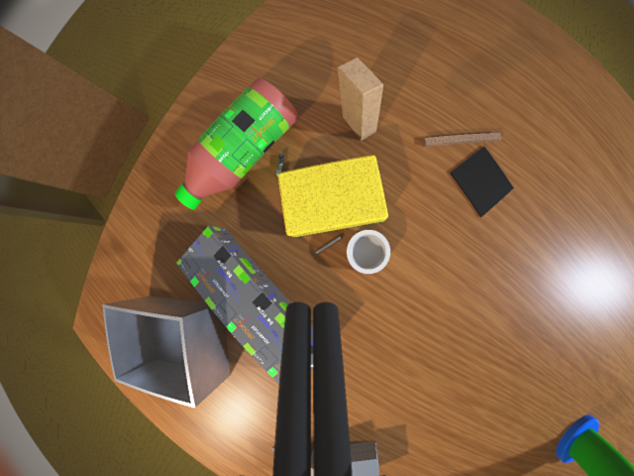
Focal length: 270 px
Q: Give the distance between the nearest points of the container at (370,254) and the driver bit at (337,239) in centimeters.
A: 1.0
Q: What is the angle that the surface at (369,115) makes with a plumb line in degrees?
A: 0
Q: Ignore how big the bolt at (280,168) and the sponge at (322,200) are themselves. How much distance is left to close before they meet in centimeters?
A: 0.6
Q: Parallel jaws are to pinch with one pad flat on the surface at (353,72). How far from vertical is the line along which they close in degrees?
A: 1
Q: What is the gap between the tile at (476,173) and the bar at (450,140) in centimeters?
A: 0.6
